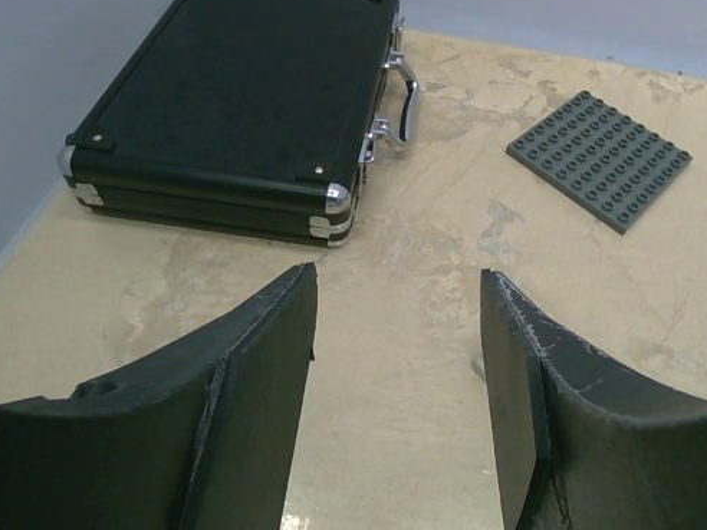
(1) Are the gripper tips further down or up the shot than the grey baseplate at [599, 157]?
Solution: Down.
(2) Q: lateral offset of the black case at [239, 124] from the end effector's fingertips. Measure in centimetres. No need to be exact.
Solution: Left 13 centimetres.
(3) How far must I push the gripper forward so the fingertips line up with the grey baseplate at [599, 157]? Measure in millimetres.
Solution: Around 282 millimetres.
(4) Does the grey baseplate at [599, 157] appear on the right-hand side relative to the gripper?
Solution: Yep.
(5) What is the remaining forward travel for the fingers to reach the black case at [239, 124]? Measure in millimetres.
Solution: Around 235 millimetres.
